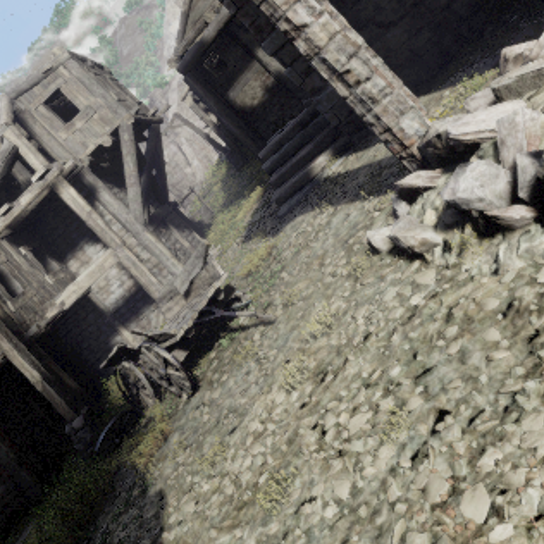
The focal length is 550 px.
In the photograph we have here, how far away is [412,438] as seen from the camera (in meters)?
4.58

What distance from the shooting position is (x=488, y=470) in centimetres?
386

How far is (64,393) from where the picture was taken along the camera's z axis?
37.5 feet

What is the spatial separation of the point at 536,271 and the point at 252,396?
3699 millimetres

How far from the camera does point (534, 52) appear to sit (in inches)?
247

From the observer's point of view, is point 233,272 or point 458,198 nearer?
point 458,198

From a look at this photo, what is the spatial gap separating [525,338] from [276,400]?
118 inches

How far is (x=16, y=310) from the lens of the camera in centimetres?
1271

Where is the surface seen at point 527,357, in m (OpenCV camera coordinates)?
(1.71, 0.57, 4.34)

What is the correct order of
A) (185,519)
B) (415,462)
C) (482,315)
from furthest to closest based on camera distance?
(185,519) → (482,315) → (415,462)

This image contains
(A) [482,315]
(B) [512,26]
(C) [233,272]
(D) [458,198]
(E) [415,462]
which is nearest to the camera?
(E) [415,462]

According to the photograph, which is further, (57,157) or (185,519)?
(57,157)

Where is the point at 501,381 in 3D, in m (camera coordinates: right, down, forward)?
(1.55, 0.74, 4.35)

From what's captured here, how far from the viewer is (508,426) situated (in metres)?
3.99

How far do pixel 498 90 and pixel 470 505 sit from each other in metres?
4.23

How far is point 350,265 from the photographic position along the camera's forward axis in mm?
7896

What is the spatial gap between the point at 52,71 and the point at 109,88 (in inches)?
83.9

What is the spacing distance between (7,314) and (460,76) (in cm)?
1068

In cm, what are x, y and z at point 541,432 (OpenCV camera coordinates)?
(155, 94, 379)

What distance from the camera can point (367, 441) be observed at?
4.86 meters

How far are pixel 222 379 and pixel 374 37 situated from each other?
25.2 feet

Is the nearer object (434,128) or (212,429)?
(434,128)

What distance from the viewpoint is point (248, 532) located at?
521 cm
